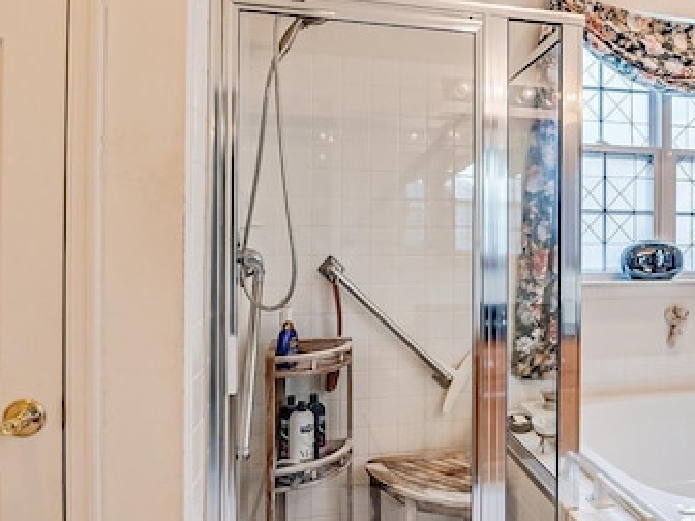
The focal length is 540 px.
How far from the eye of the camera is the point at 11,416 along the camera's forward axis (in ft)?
3.73

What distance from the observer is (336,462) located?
1.90 m

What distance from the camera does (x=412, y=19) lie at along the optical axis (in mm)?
1391

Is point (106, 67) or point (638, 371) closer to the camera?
point (106, 67)

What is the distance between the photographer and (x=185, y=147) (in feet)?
3.62

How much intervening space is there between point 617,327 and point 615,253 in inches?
13.1

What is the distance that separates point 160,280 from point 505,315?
875 mm

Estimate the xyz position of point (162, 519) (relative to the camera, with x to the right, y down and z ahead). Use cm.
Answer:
(-32, 48, 114)

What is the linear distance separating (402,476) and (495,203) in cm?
101

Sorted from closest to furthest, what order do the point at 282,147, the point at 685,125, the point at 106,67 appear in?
the point at 106,67
the point at 282,147
the point at 685,125

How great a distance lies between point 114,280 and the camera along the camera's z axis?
111 centimetres

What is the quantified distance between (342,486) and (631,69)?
6.49ft

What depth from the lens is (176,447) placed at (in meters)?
1.12

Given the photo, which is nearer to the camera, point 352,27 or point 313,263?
point 352,27

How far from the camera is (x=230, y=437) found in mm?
1523

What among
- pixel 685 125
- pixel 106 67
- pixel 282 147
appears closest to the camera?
pixel 106 67

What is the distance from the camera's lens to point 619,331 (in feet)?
7.11

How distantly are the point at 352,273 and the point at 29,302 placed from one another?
3.43ft

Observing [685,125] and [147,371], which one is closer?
[147,371]

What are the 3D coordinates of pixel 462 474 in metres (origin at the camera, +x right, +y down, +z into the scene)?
(0.35, 0.64, 1.63)

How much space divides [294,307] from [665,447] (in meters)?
1.55

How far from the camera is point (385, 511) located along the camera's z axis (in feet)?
6.31

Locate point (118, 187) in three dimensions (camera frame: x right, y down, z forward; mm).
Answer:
(-398, -139, 1106)
